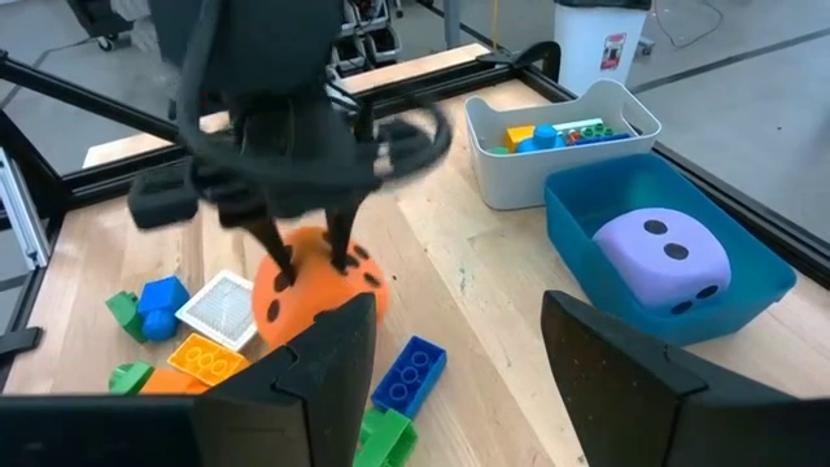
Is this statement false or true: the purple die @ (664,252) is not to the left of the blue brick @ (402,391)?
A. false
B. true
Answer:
B
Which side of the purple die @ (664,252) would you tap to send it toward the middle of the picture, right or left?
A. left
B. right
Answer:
B
